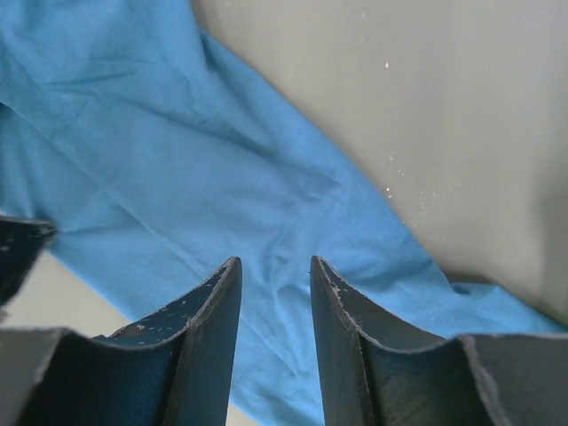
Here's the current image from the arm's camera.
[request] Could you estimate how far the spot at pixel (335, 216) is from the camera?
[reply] Estimated at 252 millimeters.
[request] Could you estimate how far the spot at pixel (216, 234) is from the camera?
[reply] Estimated at 252 millimeters.
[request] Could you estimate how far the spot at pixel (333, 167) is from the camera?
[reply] Estimated at 246 millimeters.
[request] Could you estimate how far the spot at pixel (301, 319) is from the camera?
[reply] Estimated at 257 millimeters.
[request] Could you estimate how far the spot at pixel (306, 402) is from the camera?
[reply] Estimated at 274 millimeters.
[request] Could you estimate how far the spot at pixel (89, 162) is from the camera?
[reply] Estimated at 256 millimeters.
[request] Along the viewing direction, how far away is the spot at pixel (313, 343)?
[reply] I'd say 260 millimeters.
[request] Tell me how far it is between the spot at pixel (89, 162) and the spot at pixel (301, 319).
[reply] They're about 195 millimeters apart.
